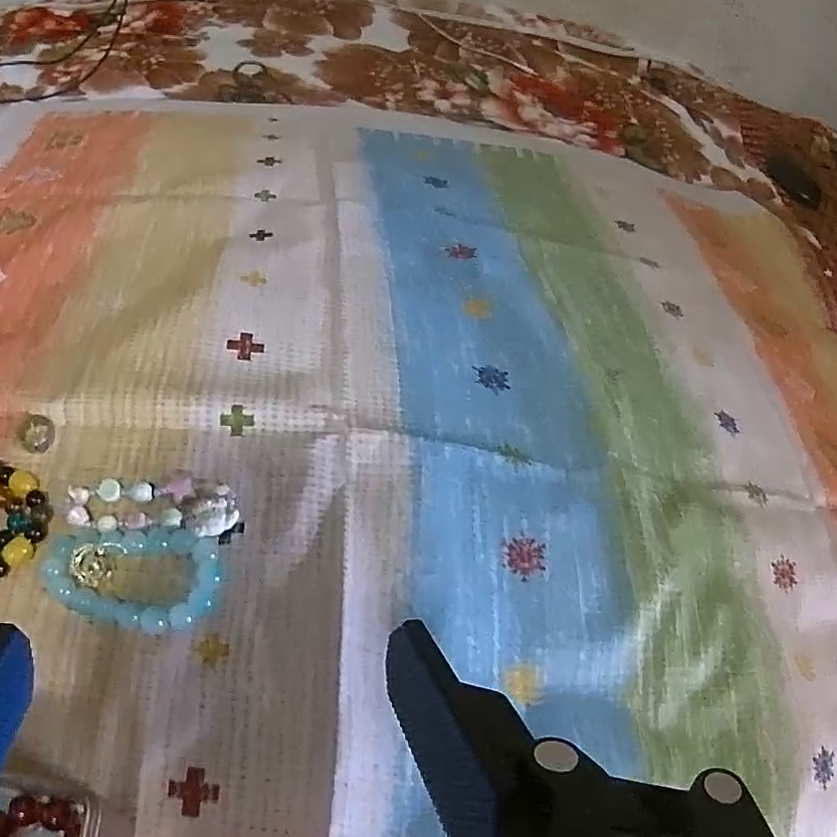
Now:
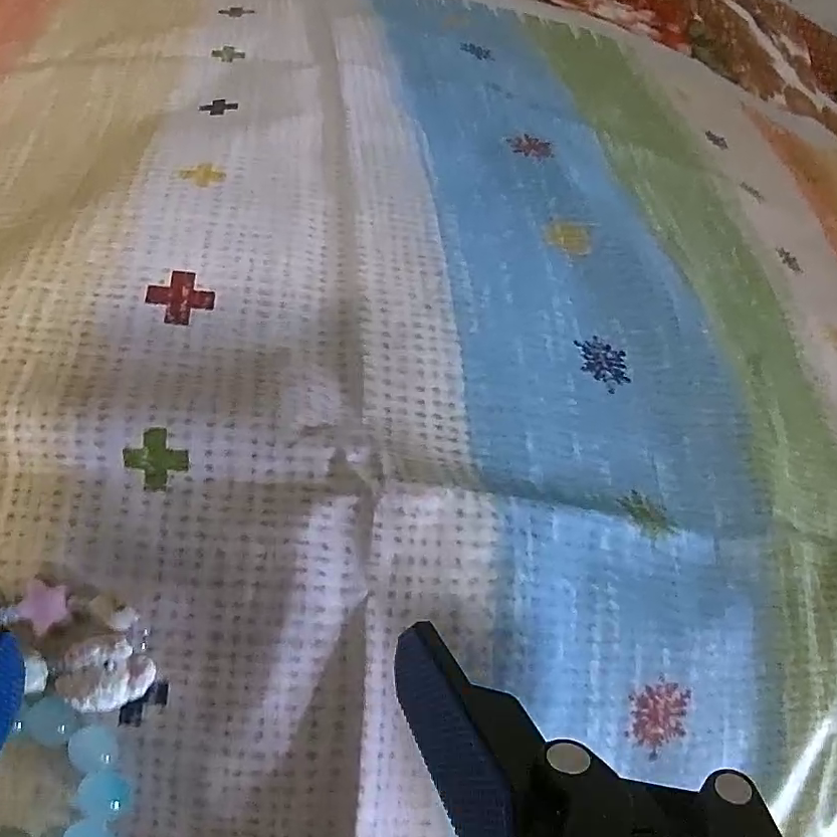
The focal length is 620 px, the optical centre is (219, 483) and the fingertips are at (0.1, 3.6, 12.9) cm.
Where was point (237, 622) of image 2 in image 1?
[279, 492]
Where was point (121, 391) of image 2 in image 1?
[217, 389]
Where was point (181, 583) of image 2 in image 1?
[250, 474]
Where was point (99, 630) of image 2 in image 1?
[210, 494]
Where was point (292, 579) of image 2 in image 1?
[307, 471]
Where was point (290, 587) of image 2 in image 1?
[306, 475]
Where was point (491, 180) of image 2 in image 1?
[429, 275]
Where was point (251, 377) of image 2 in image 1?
[284, 384]
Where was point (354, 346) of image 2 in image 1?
[339, 370]
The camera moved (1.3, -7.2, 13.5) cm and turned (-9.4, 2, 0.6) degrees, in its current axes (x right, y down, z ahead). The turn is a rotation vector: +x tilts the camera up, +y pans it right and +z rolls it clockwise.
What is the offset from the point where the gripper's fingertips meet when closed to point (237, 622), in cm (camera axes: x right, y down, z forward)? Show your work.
In image 1: (279, 492)
Lens distortion: small
Without the rotation = (279, 492) rotated by (9.4, -2, -0.6) degrees = (257, 389)
Parallax in y = 389 − 622 = -233 px
Pixels from centre = 389 − 483 = -94 px
Depth = (focal length × move down − pixels from centre × move ahead) / parallax = (620 × (-7.2) − (-94) × 13.5) / (-233) = (-4464 − (-1269)) / (-233) = -3195 / (-233) = 13.7 cm
Right of the camera = (x − centre x) × depth / focal length = (237 − 219) × 13.7 / 620 = 0.4 cm
Down from the camera = (y − centre y) × depth / focal length = (622 − 483) × 13.7 / 620 = 3.1 cm
From the fingertips = (right, down, depth) − fingertips = (0.4, 3.1, 13.7) − (0.1, 3.6, 12.9) = (0.3, -0.5, 0.8) cm
If I closed now, would that point be between the fingertips? maybe
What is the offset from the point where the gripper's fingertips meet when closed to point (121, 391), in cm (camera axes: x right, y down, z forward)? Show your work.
In image 1: (217, 389)
Lens distortion: small
Without the rotation = (217, 389) rotated by (9.4, -2, -0.6) degrees = (193, 281)
Parallax in y = 281 − 391 = -110 px
Pixels from centre = 281 − 483 = -202 px
Depth = (focal length × move down − pixels from centre × move ahead) / parallax = (620 × (-7.2) − (-202) × 13.5) / (-110) = (-4464 − (-2727)) / (-110) = -1737 / (-110) = 15.8 cm
Right of the camera = (x − centre x) × depth / focal length = (121 − 219) × 15.8 / 620 = -2.5 cm
Down from the camera = (y − centre y) × depth / focal length = (391 − 483) × 15.8 / 620 = -2.3 cm
From the fingertips = (right, down, depth) − fingertips = (-2.5, -2.3, 15.8) − (0.1, 3.6, 12.9) = (-2.6, -5.9, 2.9) cm
If I closed now, would that point be between the fingertips? no
